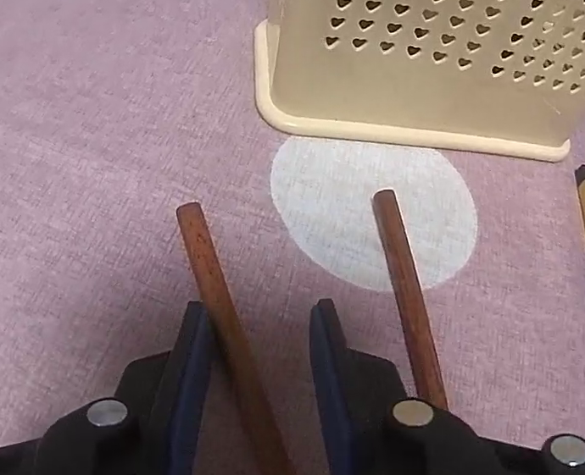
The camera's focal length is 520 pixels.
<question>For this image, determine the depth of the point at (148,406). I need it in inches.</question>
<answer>That's 3.1 inches.</answer>
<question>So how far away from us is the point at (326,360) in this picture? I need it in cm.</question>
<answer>It's about 10.0 centimeters away.</answer>
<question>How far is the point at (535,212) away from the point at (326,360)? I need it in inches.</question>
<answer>Roughly 4.6 inches.</answer>
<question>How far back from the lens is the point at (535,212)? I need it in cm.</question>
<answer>Around 17.7 centimeters.</answer>
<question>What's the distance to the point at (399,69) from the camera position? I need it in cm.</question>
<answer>The point at (399,69) sits about 15.5 centimeters away.</answer>
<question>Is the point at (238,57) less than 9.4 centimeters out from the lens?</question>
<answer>No</answer>
